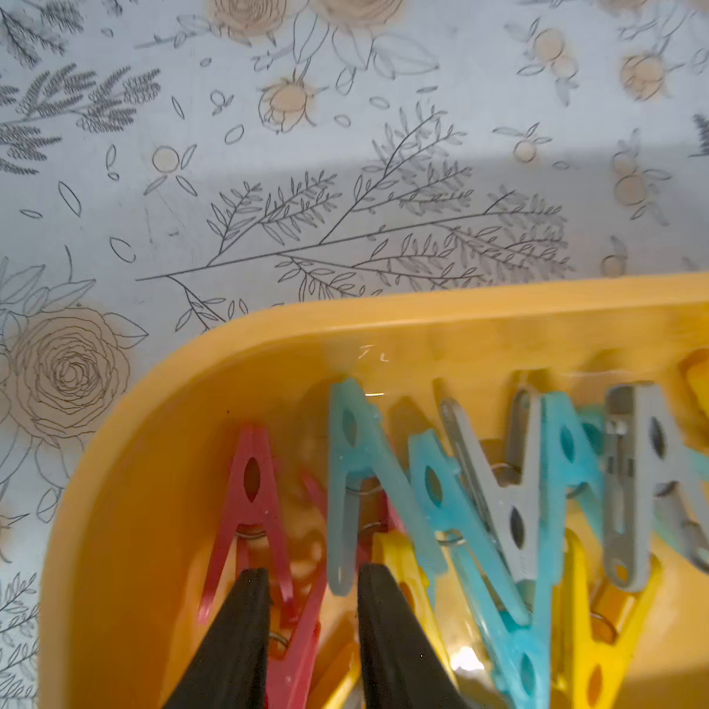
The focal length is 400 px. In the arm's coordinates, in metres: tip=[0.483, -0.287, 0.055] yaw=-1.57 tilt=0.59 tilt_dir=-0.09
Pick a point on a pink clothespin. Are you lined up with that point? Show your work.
Pink clothespin: pixel (287, 670)
Spot straight below the gripper: (299, 538)
Error right in the image ≈ -0.004 m
Error up in the image ≈ -0.030 m
Image right, in the arm's axes = (cos(yaw), sin(yaw)) = (cos(-1.57), sin(-1.57)) = (0.001, -1.000)
Image up, in the arm's axes = (-sin(yaw), cos(yaw)) = (1.000, 0.001)
Move = error right * image right + error up * image up = -0.004 * (0.001, -1.000) + (-0.030) * (1.000, 0.001) = (-0.030, 0.004) m
New position = tip + move = (0.483, -0.287) + (-0.030, 0.004) = (0.453, -0.283) m
Distance to move = sqrt((-0.030)^2 + 0.004^2) = 0.030 m
Lined up (within 0.02 m)? 0.030 >= 0.02, so no
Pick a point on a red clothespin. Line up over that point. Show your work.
Red clothespin: pixel (248, 510)
Spot straight below the gripper: (299, 538)
Error right in the image ≈ -0.016 m
Error up in the image ≈ 0.010 m
Image right, in the arm's axes = (cos(yaw), sin(yaw)) = (cos(-1.57), sin(-1.57)) = (0.001, -1.000)
Image up, in the arm's axes = (-sin(yaw), cos(yaw)) = (1.000, 0.001)
Move = error right * image right + error up * image up = -0.016 * (0.001, -1.000) + 0.010 * (1.000, 0.001) = (0.010, 0.016) m
New position = tip + move = (0.483, -0.287) + (0.010, 0.016) = (0.493, -0.271) m
Distance to move = sqrt(0.010^2 + 0.016^2) = 0.019 m
Lined up already (within 0.02 m)? 0.019 < 0.02, so yes
